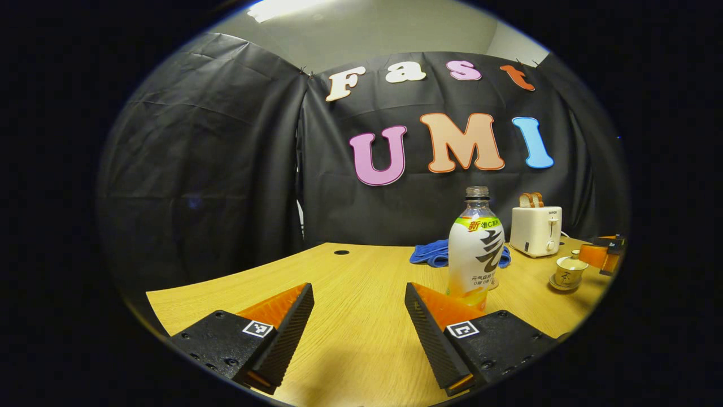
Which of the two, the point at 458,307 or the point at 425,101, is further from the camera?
the point at 425,101

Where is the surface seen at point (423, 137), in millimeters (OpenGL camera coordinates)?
(315, 395, -831)

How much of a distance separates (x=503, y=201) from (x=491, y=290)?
56.0 centimetres

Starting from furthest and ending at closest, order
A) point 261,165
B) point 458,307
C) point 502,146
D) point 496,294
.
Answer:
point 261,165 > point 502,146 > point 496,294 > point 458,307

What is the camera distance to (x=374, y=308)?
334 mm

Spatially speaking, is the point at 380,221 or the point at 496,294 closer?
the point at 496,294

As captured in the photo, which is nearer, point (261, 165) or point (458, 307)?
point (458, 307)

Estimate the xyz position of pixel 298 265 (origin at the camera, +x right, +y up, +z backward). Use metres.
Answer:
(-0.248, -0.266, -0.638)

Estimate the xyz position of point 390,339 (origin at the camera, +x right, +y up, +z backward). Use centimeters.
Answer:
(4.8, -25.5, -22.3)

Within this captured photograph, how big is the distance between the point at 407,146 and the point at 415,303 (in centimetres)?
88.9

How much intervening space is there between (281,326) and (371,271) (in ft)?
1.76

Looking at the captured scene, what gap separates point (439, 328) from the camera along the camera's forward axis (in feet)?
0.23

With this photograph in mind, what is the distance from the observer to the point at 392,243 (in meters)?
0.90

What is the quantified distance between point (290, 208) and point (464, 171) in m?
1.03

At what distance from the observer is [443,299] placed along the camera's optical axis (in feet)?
0.35

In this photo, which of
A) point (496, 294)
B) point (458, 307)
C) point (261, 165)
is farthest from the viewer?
point (261, 165)

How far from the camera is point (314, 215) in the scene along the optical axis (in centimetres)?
107.4

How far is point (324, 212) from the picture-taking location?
1.05 m

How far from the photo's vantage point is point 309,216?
3.582 ft

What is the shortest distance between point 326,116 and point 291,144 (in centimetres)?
32.1

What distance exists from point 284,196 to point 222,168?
44.1 cm

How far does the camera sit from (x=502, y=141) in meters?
0.65

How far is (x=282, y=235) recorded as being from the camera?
1042mm
